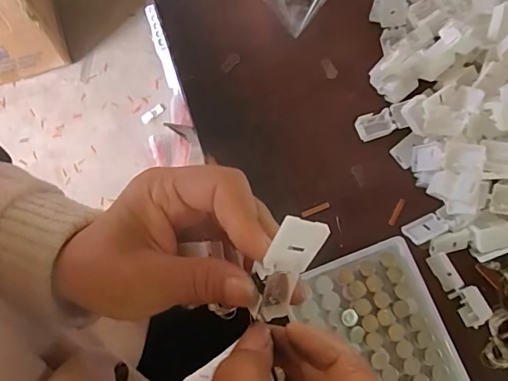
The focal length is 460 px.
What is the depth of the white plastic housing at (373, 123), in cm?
35.5
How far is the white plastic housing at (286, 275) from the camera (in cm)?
20.1
